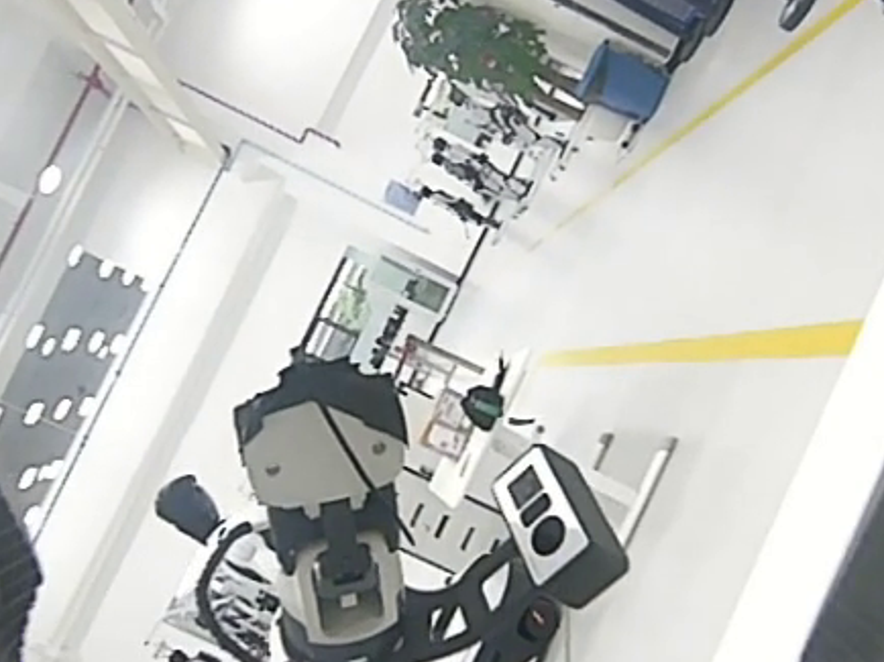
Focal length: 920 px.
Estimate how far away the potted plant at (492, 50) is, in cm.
613.2
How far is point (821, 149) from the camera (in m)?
3.01
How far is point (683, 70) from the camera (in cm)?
543.2
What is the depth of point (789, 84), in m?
3.62
